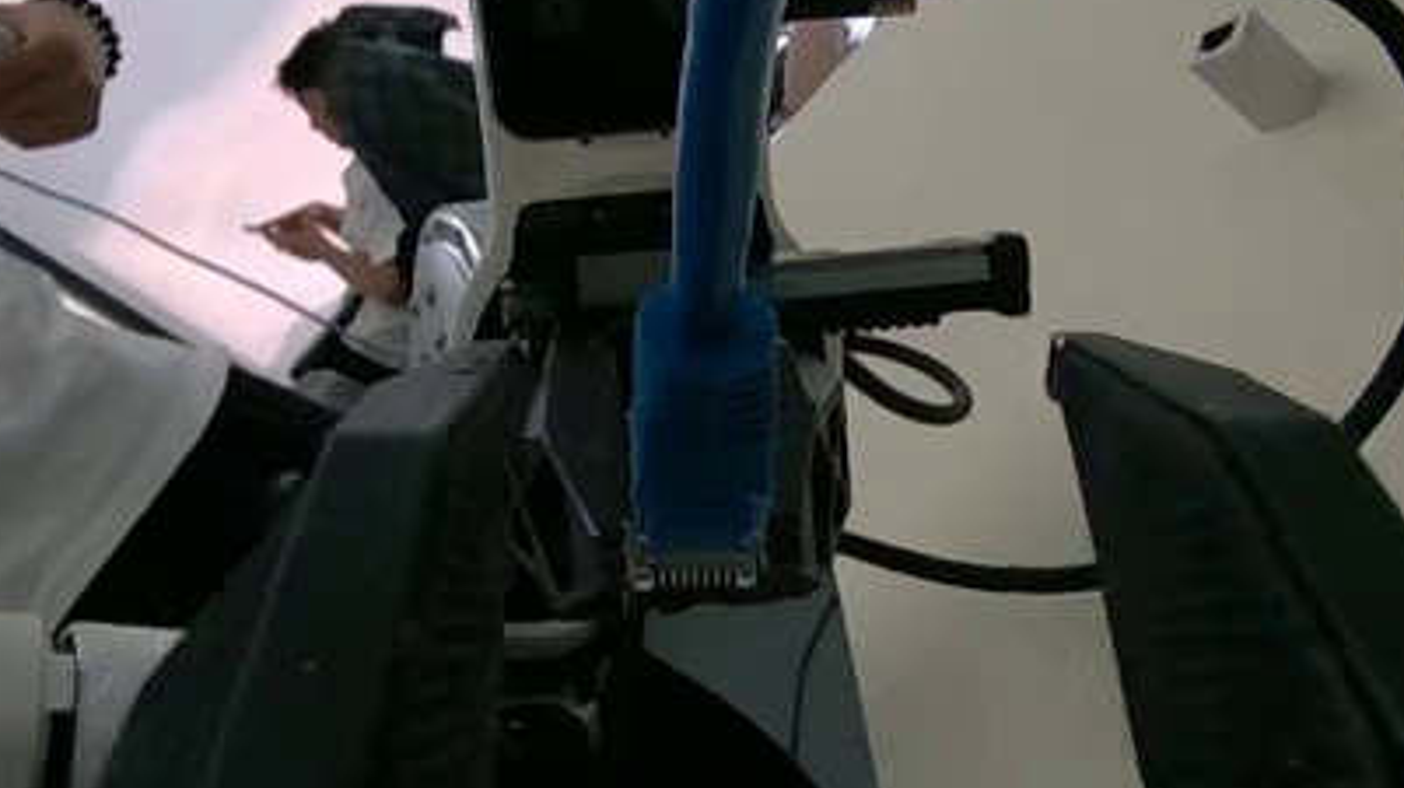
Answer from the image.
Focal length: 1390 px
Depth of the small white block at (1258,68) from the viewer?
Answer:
39.5 cm
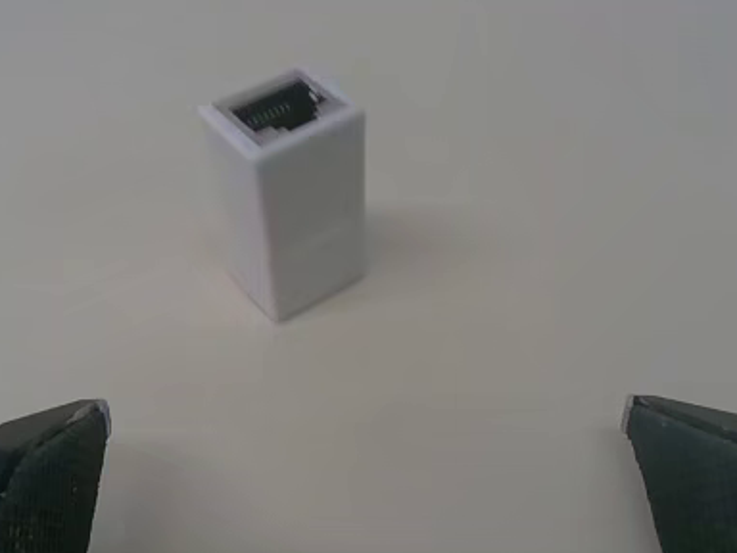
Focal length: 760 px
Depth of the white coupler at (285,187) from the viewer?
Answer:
10.9 cm
